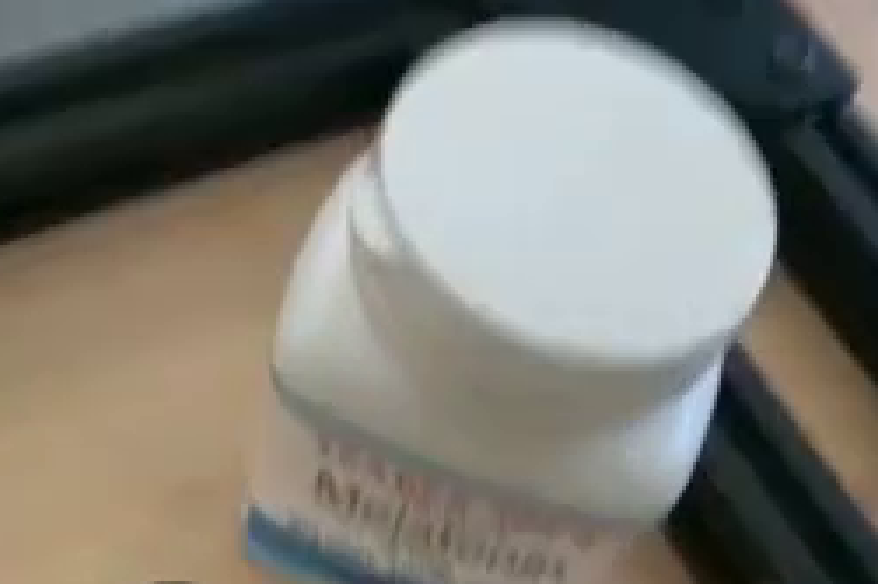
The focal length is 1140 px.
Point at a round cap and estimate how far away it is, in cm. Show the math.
Pixel: (578, 194)
Edge pixels: (397, 102), (760, 284)
Size in the image = √((760 − 397)² + (284 − 102)²) = 406 px
Real size ≈ 3.8 cm
Depth = focal length × real size ÷ size in the image = 1140 × 3.8 ÷ 406 = 10.7 cm
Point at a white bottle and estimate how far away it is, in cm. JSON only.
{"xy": [533, 264], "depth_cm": 10.2}
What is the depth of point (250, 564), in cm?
17.2
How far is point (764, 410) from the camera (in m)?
0.18
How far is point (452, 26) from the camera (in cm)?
20.3
